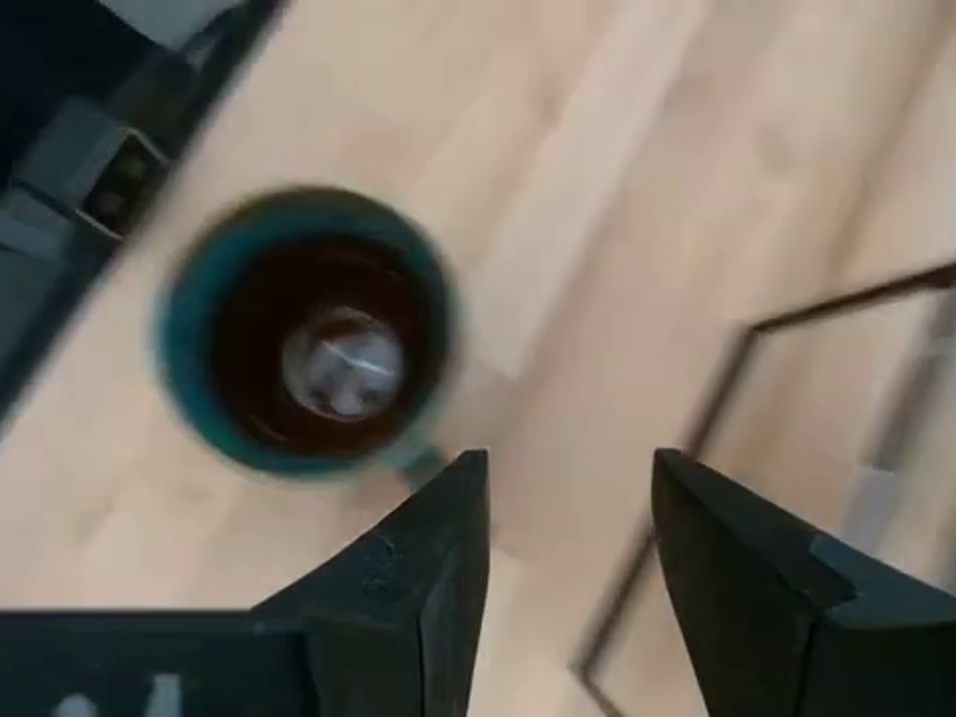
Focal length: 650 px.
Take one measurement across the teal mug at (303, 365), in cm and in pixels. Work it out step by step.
True span ≈ 9.4 cm
Edge pixels: (289, 476), (326, 187)
Apparent span = √((326 − 289)² + (476 − 187)²) = 291 px
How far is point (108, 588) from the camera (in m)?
0.277
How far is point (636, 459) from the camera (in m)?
0.328
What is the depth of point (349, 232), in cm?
22.8
